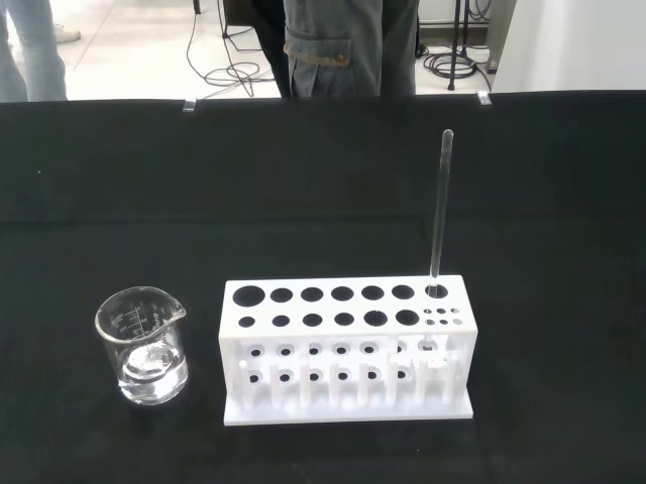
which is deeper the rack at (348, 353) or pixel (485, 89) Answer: pixel (485, 89)
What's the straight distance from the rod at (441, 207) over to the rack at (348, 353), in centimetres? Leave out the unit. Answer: 15.6
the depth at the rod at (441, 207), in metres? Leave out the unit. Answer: 0.541
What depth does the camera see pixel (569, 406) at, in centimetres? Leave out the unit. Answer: 59.0
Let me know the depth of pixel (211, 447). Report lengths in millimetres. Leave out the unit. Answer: 556
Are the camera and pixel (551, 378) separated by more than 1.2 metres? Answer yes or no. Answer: no
